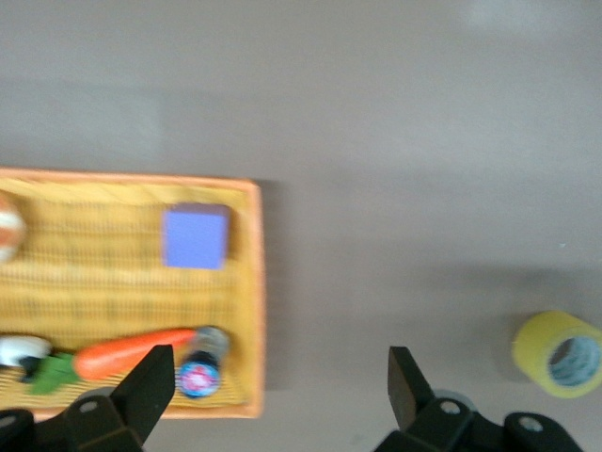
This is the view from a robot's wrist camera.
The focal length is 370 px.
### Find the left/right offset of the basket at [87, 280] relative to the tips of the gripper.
10.2 in to the left, more or less.

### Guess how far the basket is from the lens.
17.6 in or so.

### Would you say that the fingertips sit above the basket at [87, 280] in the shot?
No.

